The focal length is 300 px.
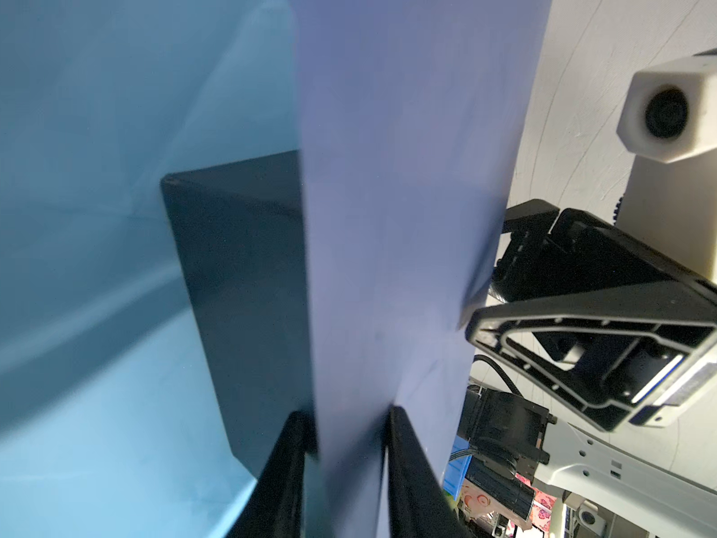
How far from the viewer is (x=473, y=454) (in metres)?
0.419

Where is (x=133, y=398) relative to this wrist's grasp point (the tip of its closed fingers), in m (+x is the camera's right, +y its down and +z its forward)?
(-0.068, -0.008, 0.001)

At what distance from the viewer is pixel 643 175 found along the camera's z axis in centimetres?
15.0

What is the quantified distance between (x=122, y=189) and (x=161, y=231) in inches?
0.60

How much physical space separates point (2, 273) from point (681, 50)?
0.675 metres

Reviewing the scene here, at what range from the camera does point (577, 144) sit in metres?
0.516

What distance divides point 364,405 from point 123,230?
0.267 ft

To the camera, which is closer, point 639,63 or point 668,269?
point 668,269

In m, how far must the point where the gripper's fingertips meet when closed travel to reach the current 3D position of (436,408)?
0.062

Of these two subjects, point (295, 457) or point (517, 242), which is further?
point (517, 242)

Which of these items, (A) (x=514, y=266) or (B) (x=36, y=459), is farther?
(A) (x=514, y=266)

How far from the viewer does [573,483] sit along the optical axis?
373 millimetres

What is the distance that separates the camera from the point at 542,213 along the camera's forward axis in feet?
0.605

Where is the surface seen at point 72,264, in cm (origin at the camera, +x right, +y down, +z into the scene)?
(-7.5, -0.1, 7.4)

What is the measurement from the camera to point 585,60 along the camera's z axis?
46.6cm

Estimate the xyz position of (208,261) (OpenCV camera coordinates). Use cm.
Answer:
(-4.4, -0.2, 8.5)

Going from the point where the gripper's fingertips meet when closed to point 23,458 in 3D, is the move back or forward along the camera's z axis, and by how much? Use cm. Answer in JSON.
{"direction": "back", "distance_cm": 1.9}

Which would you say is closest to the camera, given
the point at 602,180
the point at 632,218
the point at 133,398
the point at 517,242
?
the point at 133,398

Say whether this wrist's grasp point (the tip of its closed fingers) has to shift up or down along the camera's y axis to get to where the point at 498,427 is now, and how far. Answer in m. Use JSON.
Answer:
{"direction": "down", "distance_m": 0.145}

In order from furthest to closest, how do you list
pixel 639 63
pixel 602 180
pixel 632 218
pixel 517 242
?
pixel 602 180, pixel 639 63, pixel 517 242, pixel 632 218

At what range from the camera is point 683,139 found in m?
0.124

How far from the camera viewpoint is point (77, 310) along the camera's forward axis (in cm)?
7.7

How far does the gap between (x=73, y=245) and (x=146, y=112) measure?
3.8 cm

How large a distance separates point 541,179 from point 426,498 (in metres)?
0.626

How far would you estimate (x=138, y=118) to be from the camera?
77mm

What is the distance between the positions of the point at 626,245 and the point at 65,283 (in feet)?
0.725

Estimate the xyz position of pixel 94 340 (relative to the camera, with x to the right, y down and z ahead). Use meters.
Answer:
(-0.076, 0.019, 0.083)
